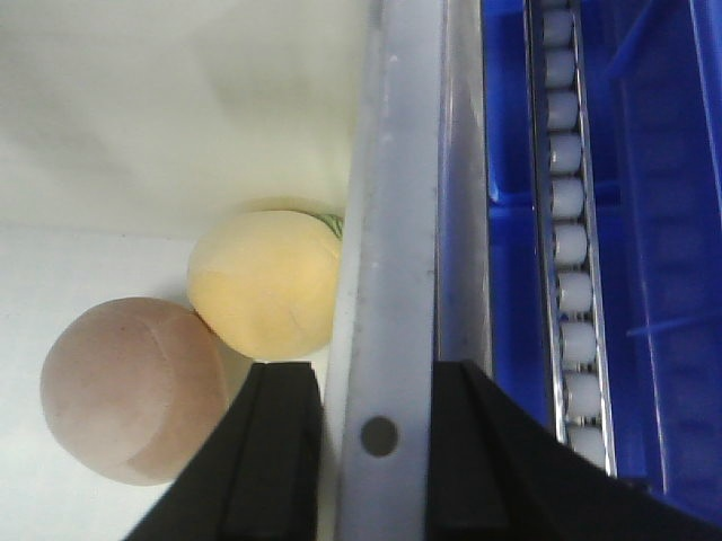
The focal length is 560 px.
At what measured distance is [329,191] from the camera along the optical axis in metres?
0.276

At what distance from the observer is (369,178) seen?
11.2 cm

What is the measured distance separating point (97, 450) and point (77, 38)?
6.62 inches

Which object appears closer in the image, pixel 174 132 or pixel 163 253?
pixel 174 132

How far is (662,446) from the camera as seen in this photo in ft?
1.052

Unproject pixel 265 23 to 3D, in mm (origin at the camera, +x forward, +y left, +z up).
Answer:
(187, 31, 77)

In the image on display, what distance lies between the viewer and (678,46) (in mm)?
293

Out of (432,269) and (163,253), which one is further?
(163,253)

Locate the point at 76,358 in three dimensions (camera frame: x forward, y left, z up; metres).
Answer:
(0.251, 0.126, -0.047)

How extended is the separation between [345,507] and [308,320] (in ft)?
0.618

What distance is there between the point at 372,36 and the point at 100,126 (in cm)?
16.6

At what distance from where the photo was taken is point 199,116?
23.2 centimetres

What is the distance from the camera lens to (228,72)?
208 mm

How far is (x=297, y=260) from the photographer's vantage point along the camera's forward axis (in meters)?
0.269

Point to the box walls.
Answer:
(521, 276)

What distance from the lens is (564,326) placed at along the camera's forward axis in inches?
15.47

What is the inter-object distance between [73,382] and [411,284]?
0.673 feet

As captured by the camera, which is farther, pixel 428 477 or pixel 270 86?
pixel 270 86
